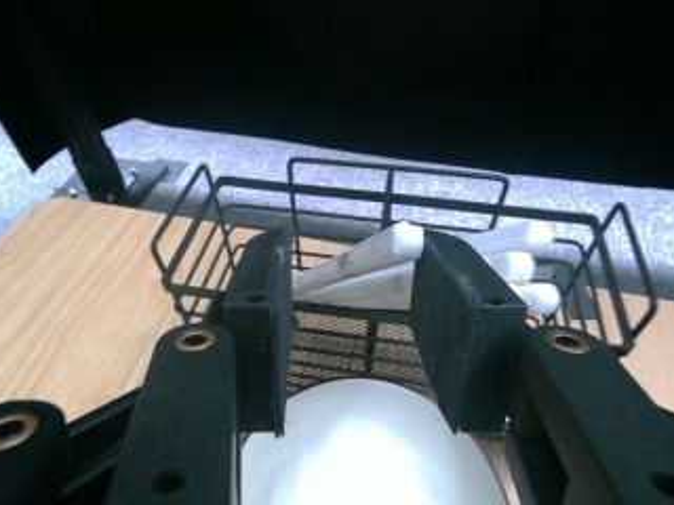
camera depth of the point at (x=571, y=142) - 112.0 centimetres
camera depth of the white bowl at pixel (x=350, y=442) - 20.6 centimetres
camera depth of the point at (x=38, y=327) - 34.4 centimetres
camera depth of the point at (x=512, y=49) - 99.6 centimetres
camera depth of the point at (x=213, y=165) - 152.4 centimetres
